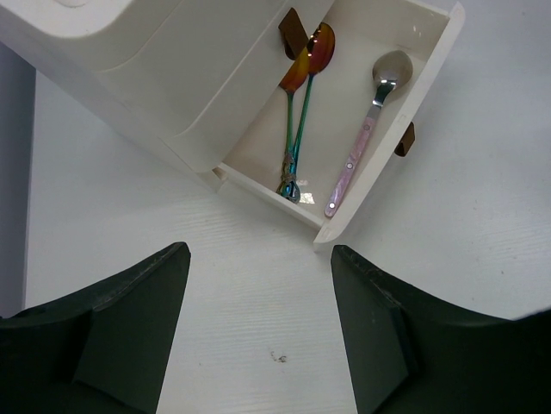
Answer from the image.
### Tap the drawer fronts at 211,99 on its right side, camera view. Does the drawer fronts at 211,99 end up closer or farther, relative to the pink-handled silver spoon at 366,139? Format: JSON
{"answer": "farther"}

### Which would a tape measure from the camera show a bigger reading for, the drawer fronts at 211,99 or the pink-handled silver spoon at 366,139? Format: JSON
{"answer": "the pink-handled silver spoon"}

### Turn the photo upside down with a half-turn. Is the drawer fronts at 211,99 then to the right or left of the pink-handled silver spoon at 366,139? Format: JSON
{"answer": "right"}

